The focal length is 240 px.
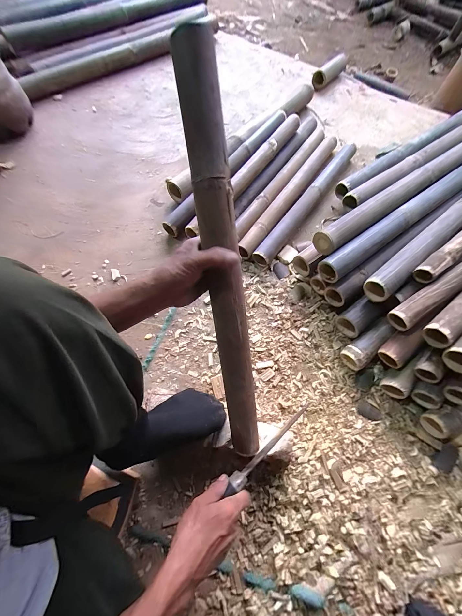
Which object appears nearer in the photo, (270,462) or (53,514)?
(53,514)

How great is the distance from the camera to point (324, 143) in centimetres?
93.2

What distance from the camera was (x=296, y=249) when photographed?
2.554 ft

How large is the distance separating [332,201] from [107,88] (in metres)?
1.055

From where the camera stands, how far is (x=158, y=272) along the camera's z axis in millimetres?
350

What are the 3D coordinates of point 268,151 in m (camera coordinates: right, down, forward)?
(0.125, -0.522, 0.820)

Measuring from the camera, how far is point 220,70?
110.4 cm

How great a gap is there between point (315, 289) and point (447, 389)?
368 mm

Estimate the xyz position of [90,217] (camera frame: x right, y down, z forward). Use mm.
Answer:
(-458, -295, 803)

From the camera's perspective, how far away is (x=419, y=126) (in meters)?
1.078

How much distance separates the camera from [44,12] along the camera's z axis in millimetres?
1101

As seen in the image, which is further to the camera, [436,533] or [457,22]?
[457,22]

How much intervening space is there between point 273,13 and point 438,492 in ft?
9.414

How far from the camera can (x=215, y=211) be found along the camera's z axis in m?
0.349

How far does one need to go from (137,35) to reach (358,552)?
2083 millimetres

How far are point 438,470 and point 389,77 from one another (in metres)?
2.133

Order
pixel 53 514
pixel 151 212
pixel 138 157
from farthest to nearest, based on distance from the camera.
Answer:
pixel 138 157, pixel 151 212, pixel 53 514

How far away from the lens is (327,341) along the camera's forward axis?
637mm

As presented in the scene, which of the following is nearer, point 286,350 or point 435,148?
point 286,350

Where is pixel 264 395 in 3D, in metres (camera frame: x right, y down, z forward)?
(0.083, 0.216, 0.587)

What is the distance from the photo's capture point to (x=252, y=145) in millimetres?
854

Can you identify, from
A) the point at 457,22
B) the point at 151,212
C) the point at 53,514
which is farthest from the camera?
the point at 457,22

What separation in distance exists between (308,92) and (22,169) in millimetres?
1164
